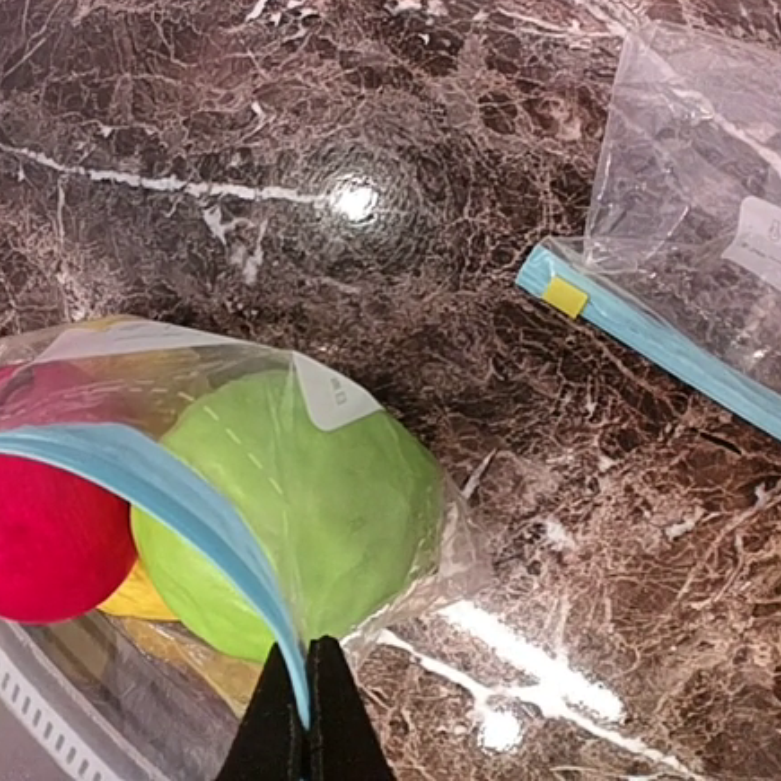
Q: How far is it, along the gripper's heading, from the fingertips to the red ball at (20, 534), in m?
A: Roughly 0.044 metres
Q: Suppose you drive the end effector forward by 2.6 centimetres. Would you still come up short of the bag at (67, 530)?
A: Yes
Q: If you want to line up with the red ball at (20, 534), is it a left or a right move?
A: Left
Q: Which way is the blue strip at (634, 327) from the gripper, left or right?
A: Right
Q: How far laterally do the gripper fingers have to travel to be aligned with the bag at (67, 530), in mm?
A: Left 62 millimetres
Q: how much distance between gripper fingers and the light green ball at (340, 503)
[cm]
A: Roughly 4.0 centimetres
